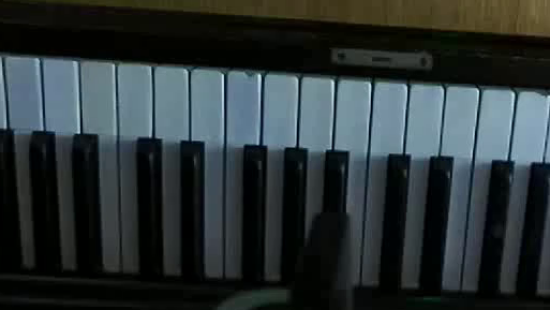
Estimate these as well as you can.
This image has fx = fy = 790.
Q: distance between the keyboard at 426,124 and the surface at 492,155? No need to be exact. Answer in a sentence. They're about 50 mm apart.
how far away is the surface at 478,268 from the surface at 425,10
No need to be exact. Tell me briefly. Looks like 795 mm.
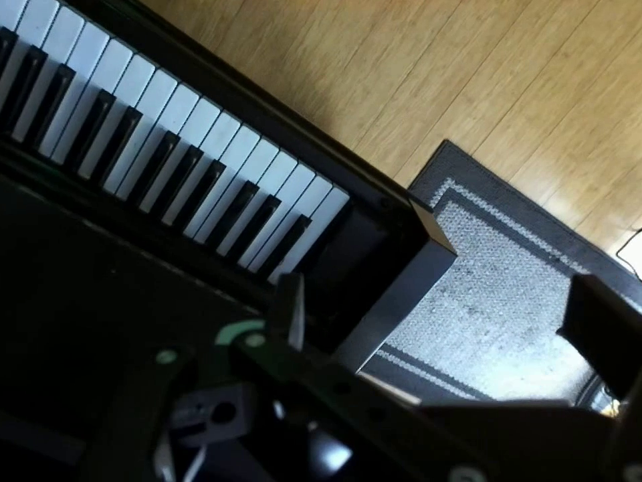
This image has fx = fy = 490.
Q: distance between the surface at 118,403 and the grey rug at 497,300? No need to be exact. Answer in a sentence. They're about 1517 mm apart.
how far away is the surface at 344,142 from the surface at 245,354
No need to be exact. Tell me briefly. Looks like 1254 mm.
